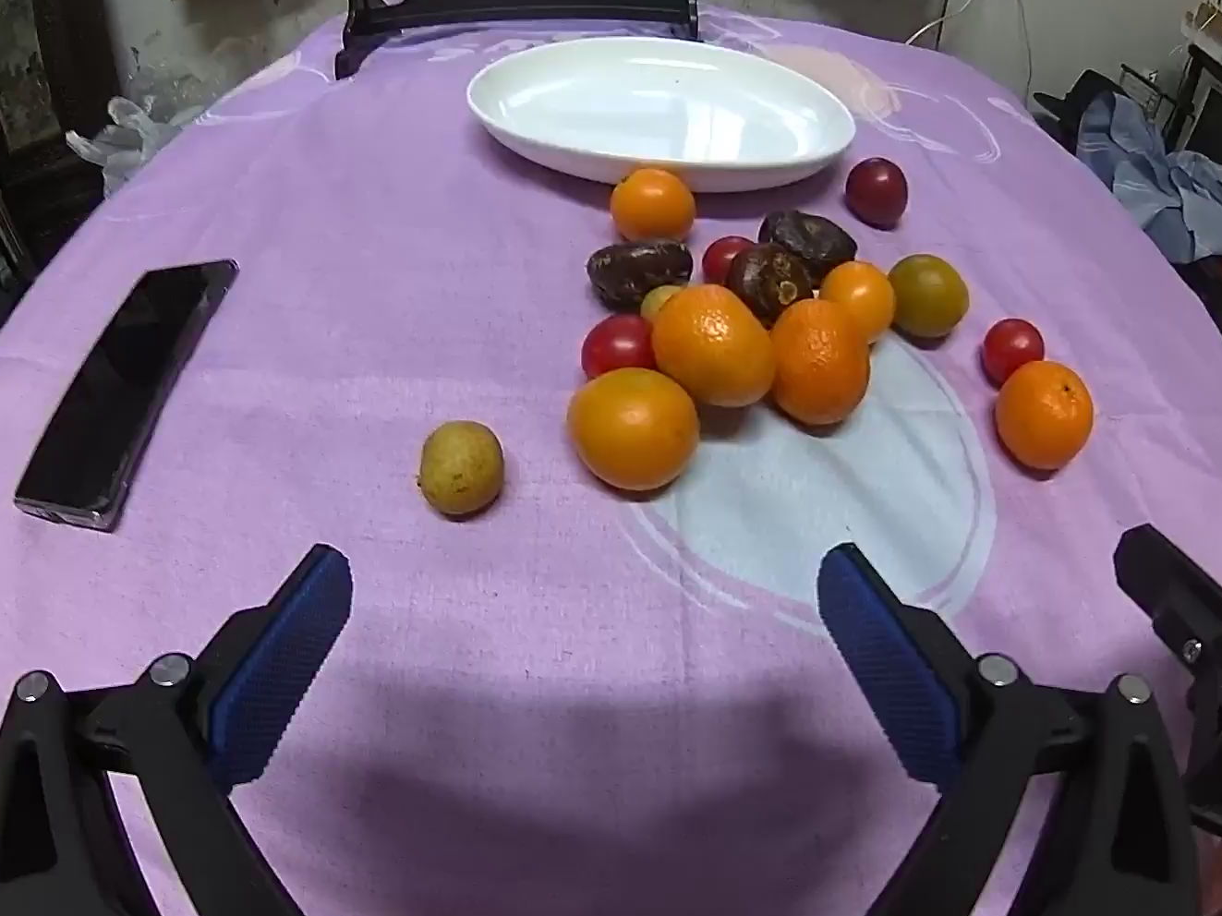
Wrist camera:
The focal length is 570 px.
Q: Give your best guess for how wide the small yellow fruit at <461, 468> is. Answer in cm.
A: Maybe 2.7 centimeters.
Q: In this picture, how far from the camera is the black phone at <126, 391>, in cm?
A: 19.6 centimeters, roughly.
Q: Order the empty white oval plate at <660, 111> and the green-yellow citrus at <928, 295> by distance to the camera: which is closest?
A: The green-yellow citrus is closest.
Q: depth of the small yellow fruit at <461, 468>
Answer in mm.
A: Estimated at 163 millimeters.
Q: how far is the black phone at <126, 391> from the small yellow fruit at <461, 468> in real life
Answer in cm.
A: ~17.6 centimeters
